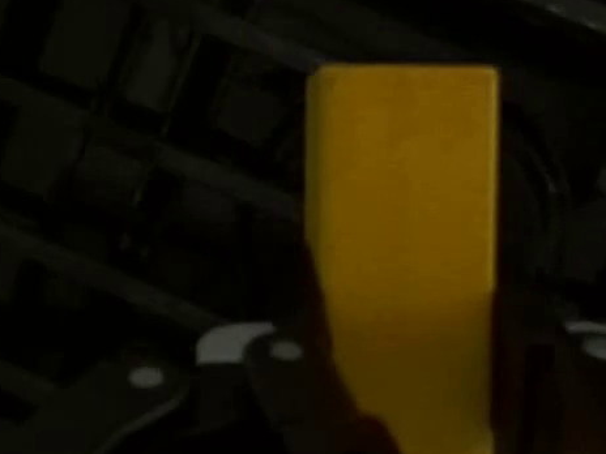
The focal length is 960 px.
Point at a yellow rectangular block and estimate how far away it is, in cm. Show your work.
Location: (404, 120)
Opposite edges: (323, 291), (493, 293)
Apparent span = sqrt((493 - 323)^2 + (293 - 291)^2) = 170 px
Physical span ≈ 2.7 cm
Distance from the camera = focal length * physical span / apparent span = 960 * 2.7 / 170 = 15.2 cm
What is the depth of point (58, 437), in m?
0.107
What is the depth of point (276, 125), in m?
0.385
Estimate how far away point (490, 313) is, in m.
0.151
